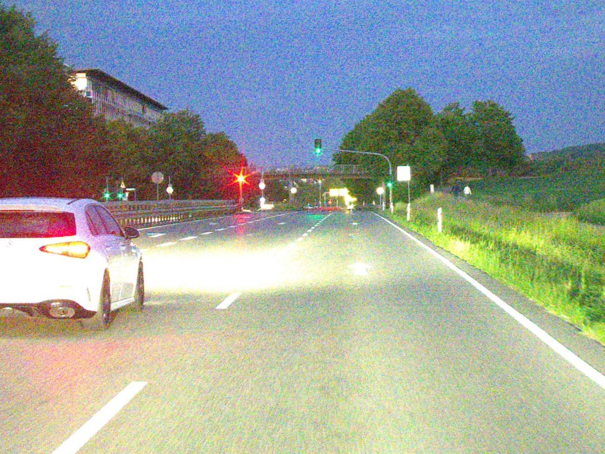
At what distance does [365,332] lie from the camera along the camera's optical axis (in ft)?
55.4

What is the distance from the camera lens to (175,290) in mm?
23439

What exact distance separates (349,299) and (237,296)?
172 cm

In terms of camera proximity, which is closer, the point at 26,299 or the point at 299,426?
the point at 299,426

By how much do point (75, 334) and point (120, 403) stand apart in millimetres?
5294

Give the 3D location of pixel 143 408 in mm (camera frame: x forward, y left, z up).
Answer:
(11091, 1088, -1234)

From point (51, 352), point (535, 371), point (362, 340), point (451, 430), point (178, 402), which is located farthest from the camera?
point (362, 340)

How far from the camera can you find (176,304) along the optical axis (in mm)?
20386

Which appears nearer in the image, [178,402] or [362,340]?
[178,402]

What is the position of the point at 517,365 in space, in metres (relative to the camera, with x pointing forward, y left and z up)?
(13.77, -1.84, -1.18)

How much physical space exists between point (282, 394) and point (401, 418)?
138 cm

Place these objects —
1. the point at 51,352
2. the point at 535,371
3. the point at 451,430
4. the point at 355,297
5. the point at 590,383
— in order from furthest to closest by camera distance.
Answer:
1. the point at 355,297
2. the point at 51,352
3. the point at 535,371
4. the point at 590,383
5. the point at 451,430

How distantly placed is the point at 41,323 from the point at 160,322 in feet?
8.81

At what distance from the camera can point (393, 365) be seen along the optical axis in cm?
1376

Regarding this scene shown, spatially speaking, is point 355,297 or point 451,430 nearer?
point 451,430

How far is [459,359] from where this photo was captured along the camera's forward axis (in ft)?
46.6

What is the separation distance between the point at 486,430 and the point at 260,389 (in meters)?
2.52

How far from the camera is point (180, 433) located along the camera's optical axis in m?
10.0

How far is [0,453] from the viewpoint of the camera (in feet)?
30.0

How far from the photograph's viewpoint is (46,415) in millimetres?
10741

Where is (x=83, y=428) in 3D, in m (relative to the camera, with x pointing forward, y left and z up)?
(10.05, 1.36, -1.24)

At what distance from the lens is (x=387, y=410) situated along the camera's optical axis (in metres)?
11.0

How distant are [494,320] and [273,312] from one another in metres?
2.87
